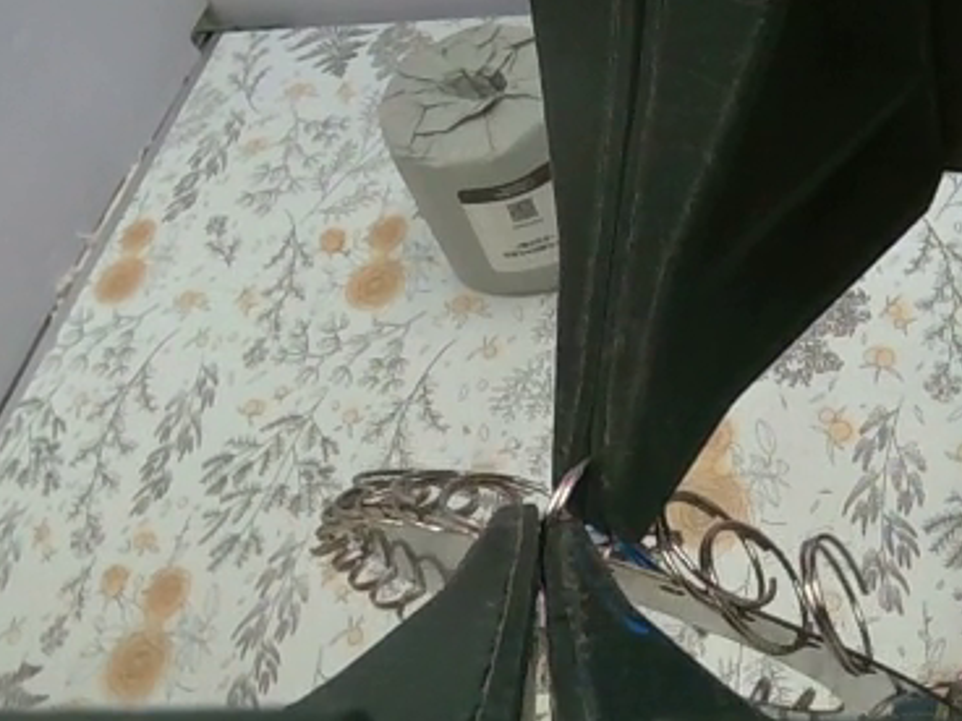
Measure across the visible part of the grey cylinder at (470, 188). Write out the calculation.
Real span ≈ 14.2 cm
Edge pixels: (452, 36), (482, 290)
Span in pixels = √((482 - 452)² + (290 - 36)²) = 256 px
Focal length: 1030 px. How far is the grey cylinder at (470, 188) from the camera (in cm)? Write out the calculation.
Distance = focal length · real span / span in pixels = 1030 · 14.2 / 256 = 57.1 cm
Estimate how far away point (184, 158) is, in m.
0.771
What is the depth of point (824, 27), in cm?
13.1
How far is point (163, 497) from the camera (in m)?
0.606
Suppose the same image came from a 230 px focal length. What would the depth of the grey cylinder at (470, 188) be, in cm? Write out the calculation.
Distance = focal length · real span / span in pixels = 230 · 14.2 / 256 = 12.8 cm
